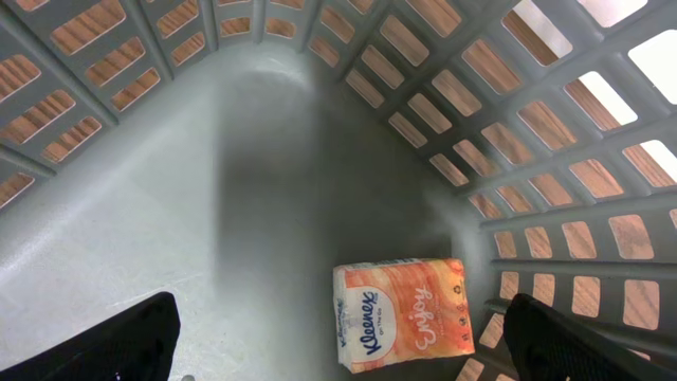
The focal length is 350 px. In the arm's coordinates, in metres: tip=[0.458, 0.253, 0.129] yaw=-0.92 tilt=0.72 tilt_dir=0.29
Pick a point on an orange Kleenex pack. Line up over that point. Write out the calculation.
Orange Kleenex pack: at (403, 311)
Going straight down, the gripper lands at: (283, 286)
Gap right in the image ~ 0.059 m
Gap up in the image ~ -0.011 m
Image right, in the arm's axes = (cos(yaw), sin(yaw)) = (cos(-0.92), sin(-0.92)) = (0.606, -0.796)
Image up, in the arm's axes = (-sin(yaw), cos(yaw)) = (0.796, 0.606)
Move = gap right * image right + gap up * image up = 0.059 * (0.606, -0.796) + (-0.011) * (0.796, 0.606) = (0.027, -0.054) m
Goal = tip + move = (0.458, 0.253) + (0.027, -0.054) = (0.485, 0.199) m
Length of the move = sqrt(0.027**2 + (-0.054)**2) = 0.060 m
Lined up before the move (within 0.02 m)? 0.060 >= 0.02, so no
